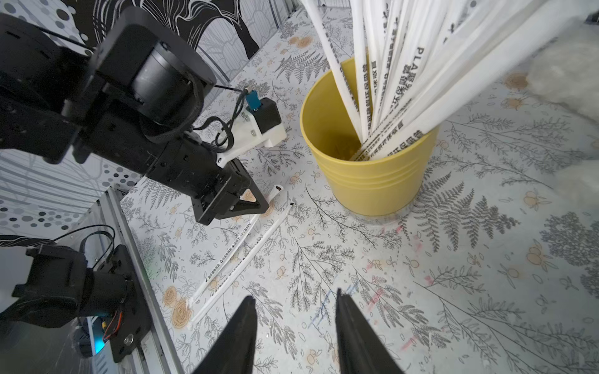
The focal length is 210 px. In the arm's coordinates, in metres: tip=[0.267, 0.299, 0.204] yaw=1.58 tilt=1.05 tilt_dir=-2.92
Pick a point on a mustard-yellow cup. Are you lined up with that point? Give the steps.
Mustard-yellow cup: at (375, 187)
Where the gripper would land if it went straight down: (353, 317)
Error right in the picture ≈ 0.047 m
Error up in the picture ≈ 0.088 m
Picture right, in the arm's axes = (cos(yaw), sin(yaw)) = (cos(1.58), sin(1.58)) = (-0.009, 1.000)
Picture up, in the arm's axes = (-sin(yaw), cos(yaw)) = (-1.000, -0.009)
Move = error right × picture right + error up × picture up = 0.047 × (-0.009, 1.000) + 0.088 × (-1.000, -0.009) = (-0.088, 0.046) m
Target = tip + move = (0.267, 0.299) + (-0.088, 0.046) = (0.179, 0.345) m
Distance to move = √((-0.088)² + 0.046²) = 0.099 m
Lined up (within 0.02 m)? 0.099 ≥ 0.02, so no
